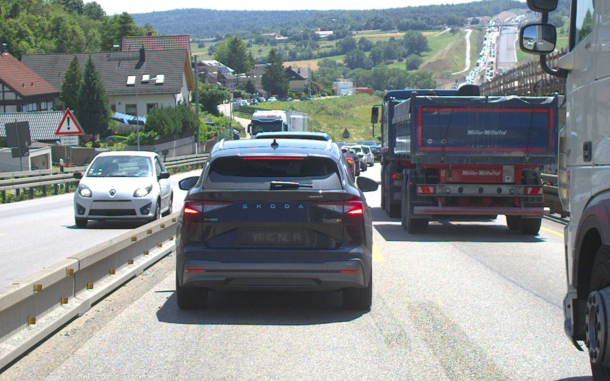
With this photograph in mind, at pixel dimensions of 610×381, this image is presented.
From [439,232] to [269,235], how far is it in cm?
1400

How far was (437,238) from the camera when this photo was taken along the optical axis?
80.9 ft

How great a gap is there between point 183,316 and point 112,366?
301cm

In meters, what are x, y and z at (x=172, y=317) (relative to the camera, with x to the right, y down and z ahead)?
(-1.20, 1.14, 12.98)

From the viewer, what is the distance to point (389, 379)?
31.2 ft

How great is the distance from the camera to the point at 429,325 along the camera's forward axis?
40.7ft

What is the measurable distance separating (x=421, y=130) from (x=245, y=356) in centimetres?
1481

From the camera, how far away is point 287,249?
12.3 metres

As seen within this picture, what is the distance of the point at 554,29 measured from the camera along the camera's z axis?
8.82m

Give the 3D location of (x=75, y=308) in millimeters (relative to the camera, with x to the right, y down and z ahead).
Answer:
(-1994, 1020, 12485)

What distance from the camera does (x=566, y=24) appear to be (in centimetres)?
881

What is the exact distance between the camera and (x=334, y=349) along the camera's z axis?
10.9 metres

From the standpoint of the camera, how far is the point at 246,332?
11.9m

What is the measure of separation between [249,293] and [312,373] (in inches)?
109

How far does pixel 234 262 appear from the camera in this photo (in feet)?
40.4

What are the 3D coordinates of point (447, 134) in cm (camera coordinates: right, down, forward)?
(241, -93, 2423)

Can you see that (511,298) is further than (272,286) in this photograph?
Yes

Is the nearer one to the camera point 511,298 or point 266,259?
point 266,259

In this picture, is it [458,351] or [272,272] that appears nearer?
[458,351]

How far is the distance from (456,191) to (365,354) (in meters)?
14.5

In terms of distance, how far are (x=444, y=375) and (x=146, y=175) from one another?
19.6 meters

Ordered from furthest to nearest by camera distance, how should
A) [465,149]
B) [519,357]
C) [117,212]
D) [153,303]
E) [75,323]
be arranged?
[117,212], [465,149], [153,303], [75,323], [519,357]

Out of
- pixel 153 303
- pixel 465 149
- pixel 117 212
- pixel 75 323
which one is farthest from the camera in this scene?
pixel 117 212
